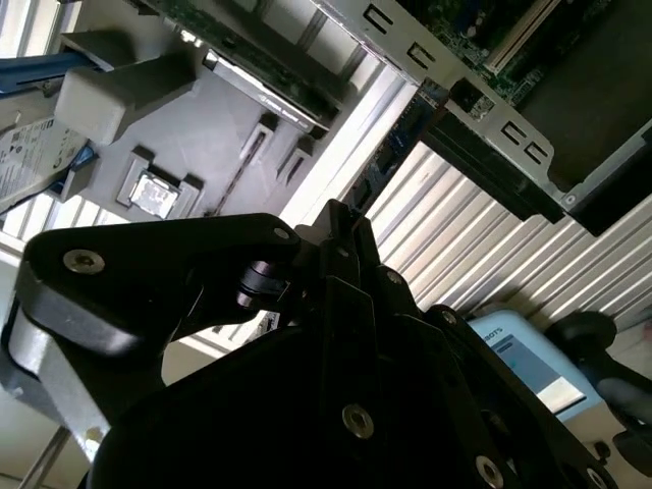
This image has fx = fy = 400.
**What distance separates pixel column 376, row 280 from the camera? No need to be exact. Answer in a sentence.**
The depth is 0.12 metres.

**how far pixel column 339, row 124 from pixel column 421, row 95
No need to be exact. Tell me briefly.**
roughly 0.20 metres

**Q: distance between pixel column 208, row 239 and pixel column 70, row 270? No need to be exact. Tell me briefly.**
Close to 0.03 metres.

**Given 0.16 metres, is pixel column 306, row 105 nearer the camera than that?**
Nope

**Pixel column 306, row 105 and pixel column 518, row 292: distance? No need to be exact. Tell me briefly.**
Close to 0.31 metres.

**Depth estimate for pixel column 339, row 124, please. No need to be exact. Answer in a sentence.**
I'd say 0.34 metres.

